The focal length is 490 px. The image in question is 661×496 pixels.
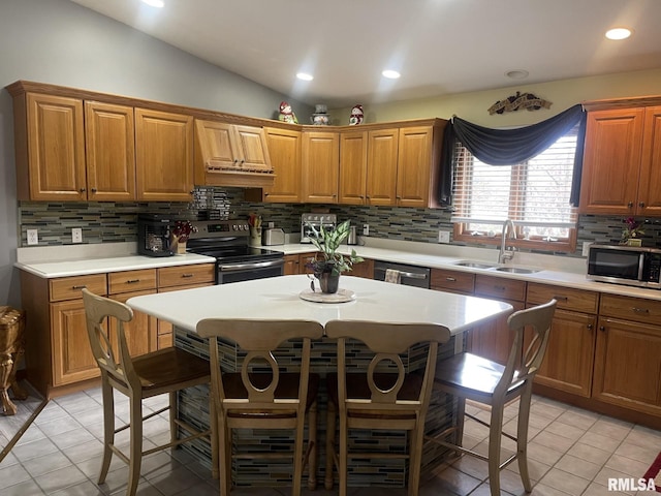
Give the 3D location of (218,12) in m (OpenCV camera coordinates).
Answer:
(-0.81, -1.69, 3.51)

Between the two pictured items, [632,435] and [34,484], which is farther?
[632,435]

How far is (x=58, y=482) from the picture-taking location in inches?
93.0

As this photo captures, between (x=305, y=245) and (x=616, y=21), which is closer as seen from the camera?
(x=616, y=21)

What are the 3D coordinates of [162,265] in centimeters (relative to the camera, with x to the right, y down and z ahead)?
(-128, 13, 370)

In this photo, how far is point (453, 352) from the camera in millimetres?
2586

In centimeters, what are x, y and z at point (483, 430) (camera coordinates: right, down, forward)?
(93, 111, 297)

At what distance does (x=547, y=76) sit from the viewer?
12.6 ft

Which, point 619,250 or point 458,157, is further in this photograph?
point 458,157

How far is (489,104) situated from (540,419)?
2629 mm

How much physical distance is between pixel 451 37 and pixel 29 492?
3630 millimetres

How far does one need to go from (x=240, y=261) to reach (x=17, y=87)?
6.60 feet

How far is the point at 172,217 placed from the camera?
4.23 m

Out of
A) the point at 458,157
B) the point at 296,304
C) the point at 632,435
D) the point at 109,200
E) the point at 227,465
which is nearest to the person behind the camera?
the point at 227,465

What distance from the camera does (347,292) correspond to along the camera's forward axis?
2.70 meters

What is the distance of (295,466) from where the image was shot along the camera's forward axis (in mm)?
2016

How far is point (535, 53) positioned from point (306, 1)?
1.66m

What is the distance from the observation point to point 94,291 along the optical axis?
3344 mm

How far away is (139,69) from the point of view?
4.07 m

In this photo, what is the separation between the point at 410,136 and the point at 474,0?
174cm

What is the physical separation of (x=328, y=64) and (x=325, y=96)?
911 millimetres

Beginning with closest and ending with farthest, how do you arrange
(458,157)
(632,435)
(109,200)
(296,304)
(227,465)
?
(227,465)
(296,304)
(632,435)
(109,200)
(458,157)

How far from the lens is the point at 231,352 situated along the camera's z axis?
7.46ft
